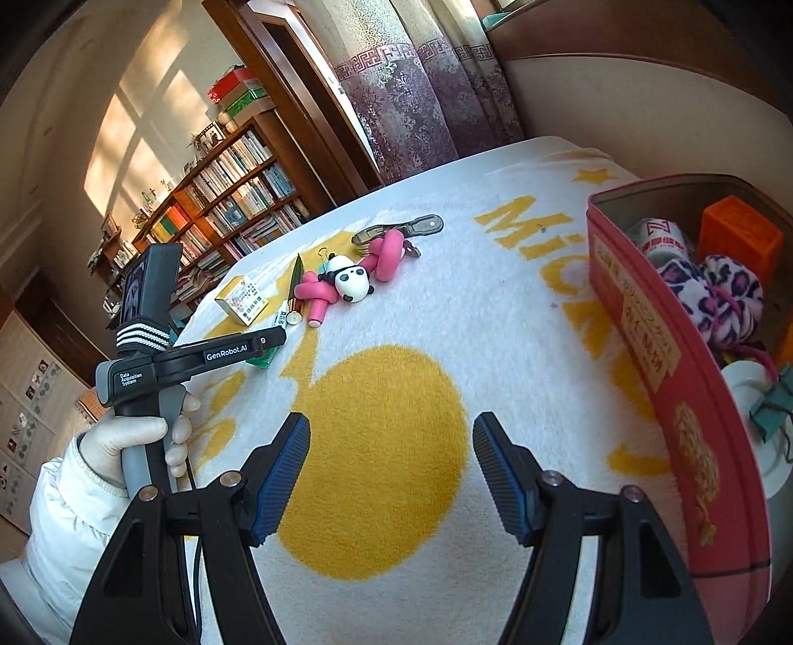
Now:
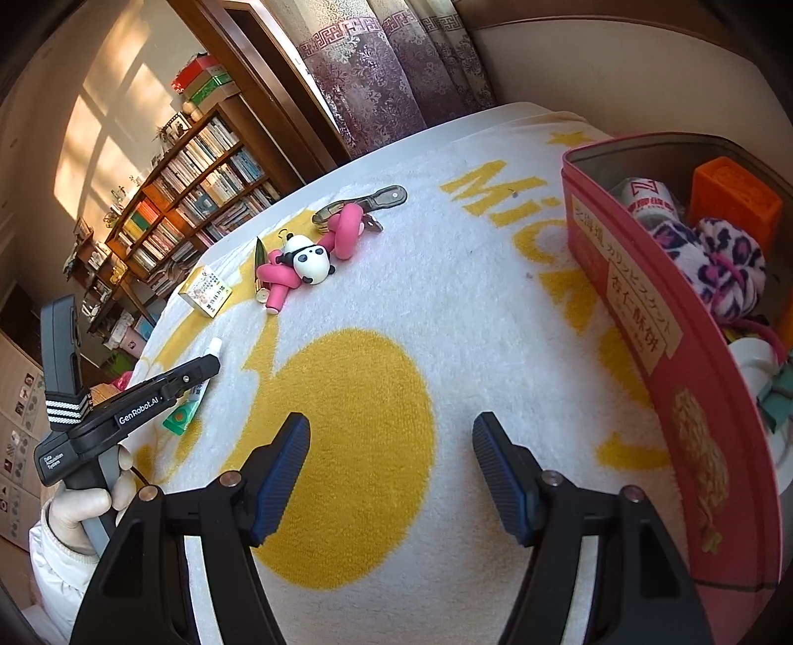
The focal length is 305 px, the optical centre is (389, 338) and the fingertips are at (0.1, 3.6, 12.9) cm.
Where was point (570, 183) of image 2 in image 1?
[592, 223]
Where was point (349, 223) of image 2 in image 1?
[392, 248]
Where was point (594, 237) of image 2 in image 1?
[611, 272]
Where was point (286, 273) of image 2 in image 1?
[327, 290]
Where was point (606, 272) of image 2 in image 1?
[621, 303]
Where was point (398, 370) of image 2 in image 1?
[435, 384]
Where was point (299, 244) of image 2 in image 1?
[341, 264]
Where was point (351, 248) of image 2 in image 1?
[393, 271]
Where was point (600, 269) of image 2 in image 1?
[616, 300]
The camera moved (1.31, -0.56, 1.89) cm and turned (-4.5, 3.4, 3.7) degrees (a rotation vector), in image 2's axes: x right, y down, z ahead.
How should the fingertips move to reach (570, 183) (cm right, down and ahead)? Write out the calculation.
In image 1: (592, 223)
Lens distortion: too large to triangulate
Estimated depth ≈ 11.6 cm
Right of the camera ≈ 8.9 cm
Down from the camera ≈ -7.6 cm
Offset = (right, down, depth) - fingertips = (8.9, -7.6, 11.6) - (0.1, 3.6, 12.9) = (8.8, -11.2, -1.3) cm
Would the fingertips close on that exact spot? no
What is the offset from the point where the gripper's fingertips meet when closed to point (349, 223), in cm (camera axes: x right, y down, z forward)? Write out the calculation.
In image 1: (392, 248)
Lens distortion: too large to triangulate
Estimated depth ≈ 21.9 cm
Right of the camera ≈ -3.1 cm
Down from the camera ≈ -8.7 cm
Offset = (right, down, depth) - fingertips = (-3.1, -8.7, 21.9) - (0.1, 3.6, 12.9) = (-3.2, -12.3, 9.0) cm
Would the fingertips close on that exact spot? no
